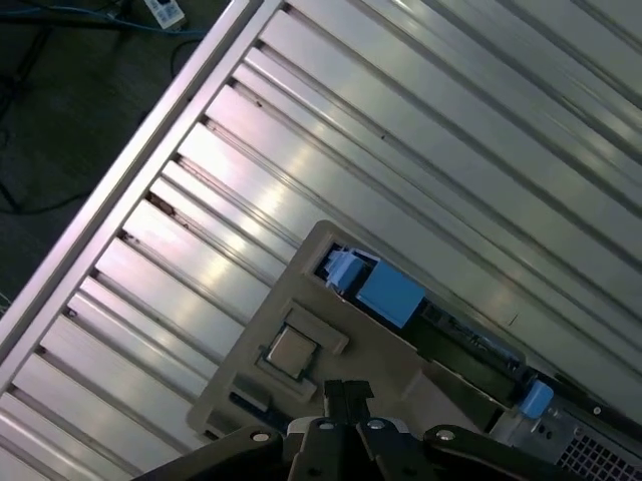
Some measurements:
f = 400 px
Query: Distance of the spot at x=522, y=84 from camera < 9 inches? Return a boolean.
Result: false
Query: From this vantage point, how far off is the spot at x=618, y=127?
Result: 13.8 inches
Query: Find the depth of the spot at x=212, y=352.
Result: 13.3 inches
